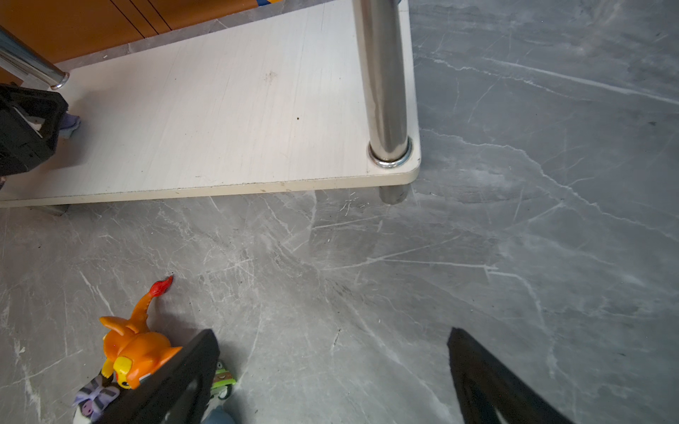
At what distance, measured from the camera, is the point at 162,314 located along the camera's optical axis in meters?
0.241

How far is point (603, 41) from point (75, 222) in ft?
2.107

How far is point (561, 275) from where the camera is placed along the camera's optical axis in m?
0.173

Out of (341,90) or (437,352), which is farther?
(341,90)

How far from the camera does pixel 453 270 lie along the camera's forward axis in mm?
191

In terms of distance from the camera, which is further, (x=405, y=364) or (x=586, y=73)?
(x=586, y=73)

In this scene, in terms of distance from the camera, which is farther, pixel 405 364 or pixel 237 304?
pixel 237 304

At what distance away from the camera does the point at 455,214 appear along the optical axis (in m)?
0.206

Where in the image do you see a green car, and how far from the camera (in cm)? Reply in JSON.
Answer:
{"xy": [222, 381], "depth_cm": 18.8}

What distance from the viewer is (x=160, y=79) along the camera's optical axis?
0.912ft

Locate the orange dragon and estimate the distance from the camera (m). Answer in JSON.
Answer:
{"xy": [135, 345], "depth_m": 0.196}

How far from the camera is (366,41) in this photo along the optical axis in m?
0.101

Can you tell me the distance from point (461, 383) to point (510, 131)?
21.8cm

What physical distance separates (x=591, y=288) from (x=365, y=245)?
16.0 cm

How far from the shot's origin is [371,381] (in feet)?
0.585

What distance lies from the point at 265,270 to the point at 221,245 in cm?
6.1

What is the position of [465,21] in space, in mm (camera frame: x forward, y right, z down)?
(281, 159, -205)

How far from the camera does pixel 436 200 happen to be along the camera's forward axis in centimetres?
21.5

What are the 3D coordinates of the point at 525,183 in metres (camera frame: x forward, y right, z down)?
(0.201, 0.163, -0.018)
